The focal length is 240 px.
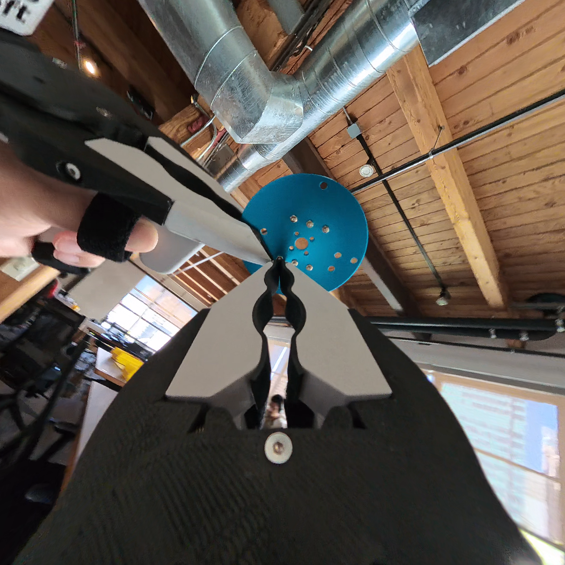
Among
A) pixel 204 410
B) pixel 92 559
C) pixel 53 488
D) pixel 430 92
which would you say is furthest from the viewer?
pixel 430 92

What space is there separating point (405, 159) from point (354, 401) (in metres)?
2.62

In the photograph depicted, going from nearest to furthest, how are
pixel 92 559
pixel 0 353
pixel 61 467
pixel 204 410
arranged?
pixel 92 559
pixel 204 410
pixel 61 467
pixel 0 353

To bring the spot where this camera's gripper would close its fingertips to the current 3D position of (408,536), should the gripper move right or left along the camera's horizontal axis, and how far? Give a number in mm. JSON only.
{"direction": "right", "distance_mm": 22}

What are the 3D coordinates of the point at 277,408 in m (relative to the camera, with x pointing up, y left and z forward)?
(-1.772, 0.072, 3.331)

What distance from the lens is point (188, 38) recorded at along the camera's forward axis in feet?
4.09

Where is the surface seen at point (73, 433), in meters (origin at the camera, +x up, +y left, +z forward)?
(-0.704, 0.977, 1.109)

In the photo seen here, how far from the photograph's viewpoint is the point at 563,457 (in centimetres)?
237.9

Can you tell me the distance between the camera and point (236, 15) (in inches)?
49.07

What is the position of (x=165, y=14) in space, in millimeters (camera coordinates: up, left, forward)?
(1392, 606, 1230)

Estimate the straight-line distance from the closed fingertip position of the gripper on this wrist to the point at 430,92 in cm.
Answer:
220.5

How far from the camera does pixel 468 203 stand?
198.0 centimetres

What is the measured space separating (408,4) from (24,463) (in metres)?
2.23

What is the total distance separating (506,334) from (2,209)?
11.867 feet

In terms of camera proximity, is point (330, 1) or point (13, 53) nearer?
point (13, 53)

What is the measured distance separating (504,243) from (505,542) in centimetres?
311.7

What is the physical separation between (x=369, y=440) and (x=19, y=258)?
1.85m

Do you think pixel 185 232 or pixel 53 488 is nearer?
pixel 185 232

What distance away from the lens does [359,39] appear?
3.907 feet

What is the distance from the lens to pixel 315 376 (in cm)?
6.9

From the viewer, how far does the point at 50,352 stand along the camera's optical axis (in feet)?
6.51

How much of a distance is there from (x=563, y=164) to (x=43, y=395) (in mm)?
4315

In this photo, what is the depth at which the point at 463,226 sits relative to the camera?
205.1cm

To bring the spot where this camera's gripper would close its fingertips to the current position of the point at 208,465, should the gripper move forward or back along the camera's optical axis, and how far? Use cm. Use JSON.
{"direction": "back", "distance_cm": 10.5}

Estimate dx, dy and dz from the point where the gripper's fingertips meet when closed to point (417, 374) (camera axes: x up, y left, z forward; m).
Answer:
(-0.040, -0.041, -0.084)

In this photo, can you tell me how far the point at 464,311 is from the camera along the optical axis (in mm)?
3256

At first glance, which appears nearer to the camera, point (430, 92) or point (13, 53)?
point (13, 53)
